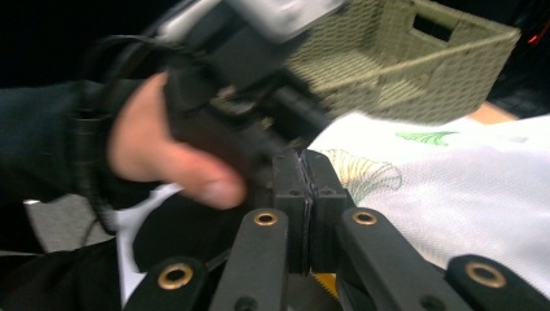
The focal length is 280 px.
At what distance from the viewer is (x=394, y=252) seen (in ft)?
0.195

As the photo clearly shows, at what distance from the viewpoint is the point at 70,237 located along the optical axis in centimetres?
106.3

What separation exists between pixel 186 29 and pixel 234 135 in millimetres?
53

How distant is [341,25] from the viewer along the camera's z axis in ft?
1.685

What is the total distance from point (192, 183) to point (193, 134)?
2.4cm

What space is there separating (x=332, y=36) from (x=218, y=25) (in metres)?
0.451

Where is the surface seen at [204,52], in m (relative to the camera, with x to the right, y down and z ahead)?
(-0.031, -0.047, 0.126)

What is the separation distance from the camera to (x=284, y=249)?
0.062m

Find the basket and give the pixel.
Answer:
[415, 58]

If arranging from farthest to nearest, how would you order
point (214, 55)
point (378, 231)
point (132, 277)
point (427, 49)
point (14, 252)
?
point (427, 49) > point (14, 252) > point (132, 277) > point (214, 55) > point (378, 231)

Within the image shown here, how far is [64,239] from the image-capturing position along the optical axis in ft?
3.478

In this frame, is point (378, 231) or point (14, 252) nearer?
point (378, 231)

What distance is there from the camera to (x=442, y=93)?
1.161 feet

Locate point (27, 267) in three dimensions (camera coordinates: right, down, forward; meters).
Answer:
(-0.281, 0.127, 0.320)

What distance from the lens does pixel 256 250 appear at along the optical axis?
0.062 meters

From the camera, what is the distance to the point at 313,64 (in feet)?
1.720

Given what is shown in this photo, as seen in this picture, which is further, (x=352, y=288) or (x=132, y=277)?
(x=132, y=277)

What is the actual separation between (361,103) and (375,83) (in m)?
0.024
